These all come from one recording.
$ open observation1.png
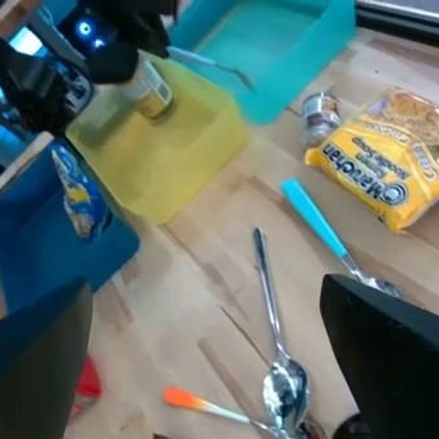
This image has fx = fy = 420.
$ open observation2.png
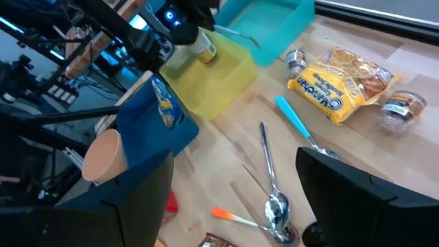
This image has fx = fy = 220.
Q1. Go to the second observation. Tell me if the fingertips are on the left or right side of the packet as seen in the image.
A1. left

